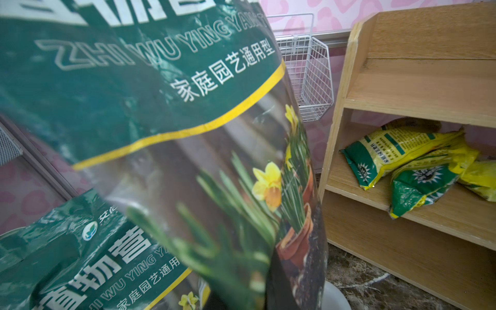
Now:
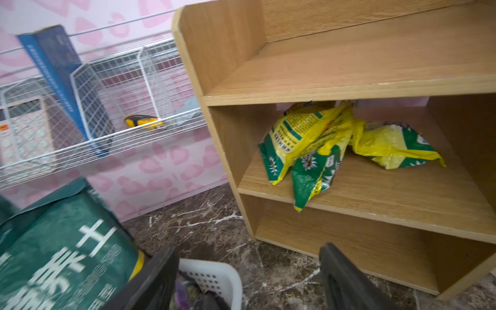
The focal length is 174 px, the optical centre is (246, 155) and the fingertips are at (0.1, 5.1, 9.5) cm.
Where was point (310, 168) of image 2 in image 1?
[425, 181]
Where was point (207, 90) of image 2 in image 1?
[347, 94]
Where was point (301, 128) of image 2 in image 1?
[408, 144]
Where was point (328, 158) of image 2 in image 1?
[455, 177]
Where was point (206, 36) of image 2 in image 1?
[361, 48]
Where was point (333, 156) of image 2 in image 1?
[456, 176]
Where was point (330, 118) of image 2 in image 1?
[441, 141]
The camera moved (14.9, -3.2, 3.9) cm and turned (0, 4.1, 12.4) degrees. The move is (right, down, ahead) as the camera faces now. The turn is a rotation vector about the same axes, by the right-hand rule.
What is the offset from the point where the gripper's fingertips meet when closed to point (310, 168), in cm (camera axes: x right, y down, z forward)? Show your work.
In image 1: (425, 181)
Lens distortion: small
Without the rotation = (425, 181) rotated by (0, -4.1, -12.4) degrees = (402, 144)
Disparity in x = 402 − 310 = 92 px
Pixels from centre = 402 − 246 = 156 px
Depth = (focal length × move right − pixels from centre × move ahead) / disparity = (174 × 14.9 − 156 × 3.9) / 92 = (2592.6 − 608.4) / 92 = 1984.2 / 92 = 21.6 cm
Right of the camera ≈ 7.9 cm
Down from the camera ≈ 1.4 cm
From the fingertips = (right, down, depth) − fingertips = (7.9, 1.4, 21.6) − (0.1, 5.1, 9.5) = (7.8, -3.7, 12.1) cm
Would the fingertips close on that exact spot? no
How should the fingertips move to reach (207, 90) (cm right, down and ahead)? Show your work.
In image 1: (347, 94)
Lens distortion: small
Without the rotation = (347, 94) rotated by (0, -4.1, -12.4) degrees = (316, 78)
Disparity in x = 316 − 207 = 109 px
Pixels from centre = 316 − 246 = 70 px
Depth = (focal length × move right − pixels from centre × move ahead) / disparity = (174 × 14.9 − 70 × 3.9) / 109 = (2592.6 − 273) / 109 = 2319.6 / 109 = 21.3 cm
Right of the camera ≈ -4.7 cm
Down from the camera ≈ -7.5 cm
From the fingertips = (right, down, depth) − fingertips = (-4.7, -7.5, 21.3) − (0.1, 5.1, 9.5) = (-4.8, -12.6, 11.8) cm
Would the fingertips close on that exact spot? no
